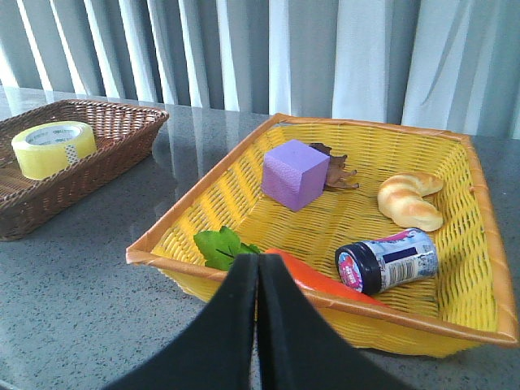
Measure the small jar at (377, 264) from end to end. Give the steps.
Real size ≈ 8.9 cm
Opposite edges: (340, 275), (435, 248)
Size in the image = √((435 - 340)² + (275 - 248)²) = 99 px
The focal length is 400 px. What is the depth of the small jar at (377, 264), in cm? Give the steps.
Depth = focal length × real size / size in the image = 400 × 8.9 / 99 = 36.0 cm
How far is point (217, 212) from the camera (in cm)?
44.0
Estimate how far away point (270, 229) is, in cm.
47.0
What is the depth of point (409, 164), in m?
0.575
